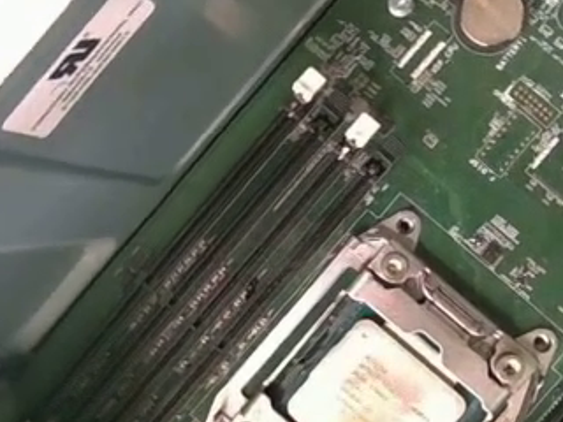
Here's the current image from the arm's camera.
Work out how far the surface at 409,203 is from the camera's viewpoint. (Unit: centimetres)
22 centimetres
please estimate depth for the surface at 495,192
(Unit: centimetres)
22 centimetres
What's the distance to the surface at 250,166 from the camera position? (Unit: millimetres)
218 millimetres
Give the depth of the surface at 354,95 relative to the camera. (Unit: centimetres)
22 centimetres
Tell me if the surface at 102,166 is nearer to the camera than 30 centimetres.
yes
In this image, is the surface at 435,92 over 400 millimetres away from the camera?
no
